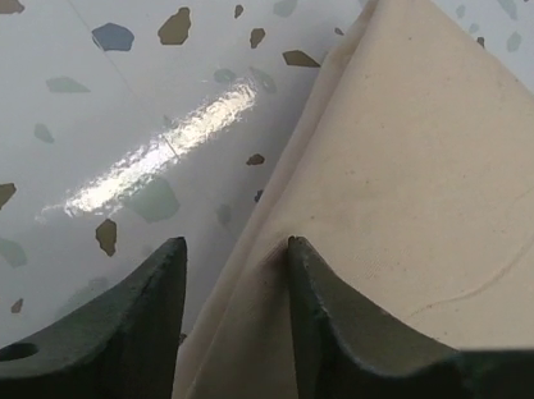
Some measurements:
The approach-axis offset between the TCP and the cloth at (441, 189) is 3.4 centimetres.
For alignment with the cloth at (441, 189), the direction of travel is right.
